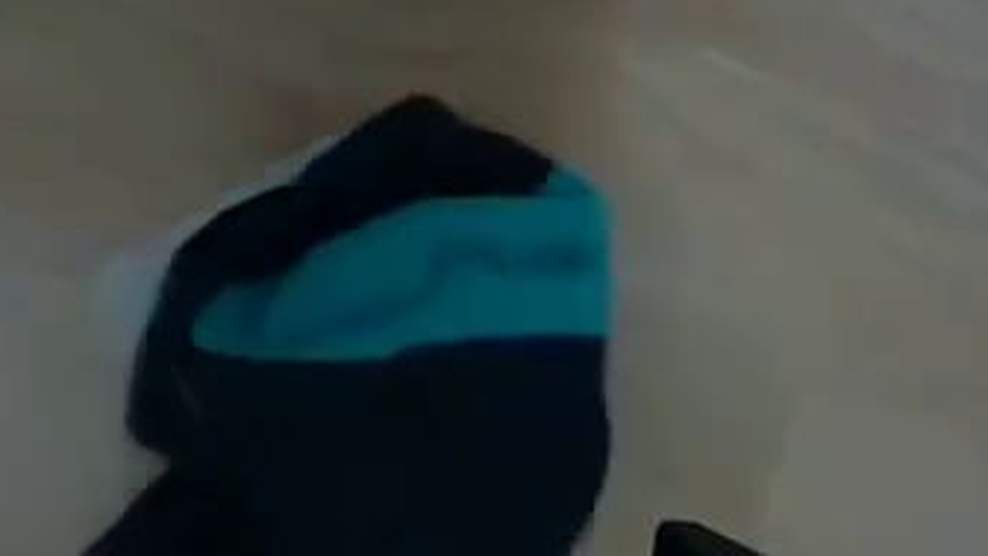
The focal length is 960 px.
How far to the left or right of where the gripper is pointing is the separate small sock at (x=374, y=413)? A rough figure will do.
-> left: 1 cm
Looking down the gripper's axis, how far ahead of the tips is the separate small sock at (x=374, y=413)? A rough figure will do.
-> 3 cm
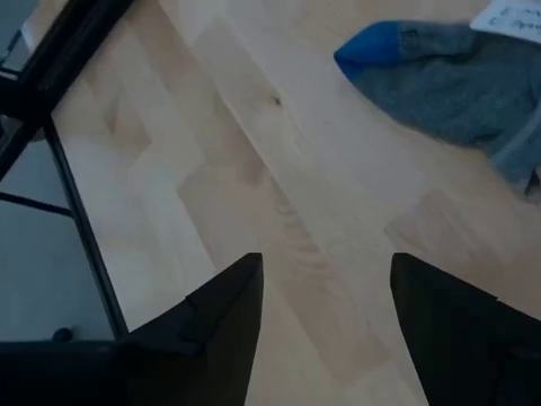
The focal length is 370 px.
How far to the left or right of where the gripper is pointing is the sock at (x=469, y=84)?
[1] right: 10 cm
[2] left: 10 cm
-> [1]
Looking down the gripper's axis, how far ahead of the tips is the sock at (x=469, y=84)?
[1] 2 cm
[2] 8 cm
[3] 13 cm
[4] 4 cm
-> [3]
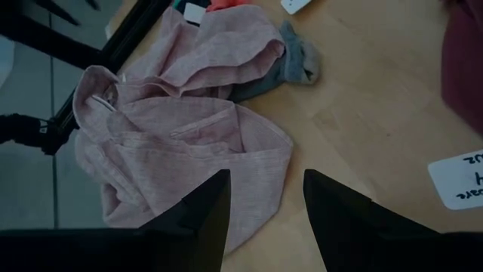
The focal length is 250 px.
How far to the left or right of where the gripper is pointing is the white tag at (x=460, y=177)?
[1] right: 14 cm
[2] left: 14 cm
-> [1]
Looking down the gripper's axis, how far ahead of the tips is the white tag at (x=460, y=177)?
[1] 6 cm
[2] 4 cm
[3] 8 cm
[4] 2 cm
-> [1]
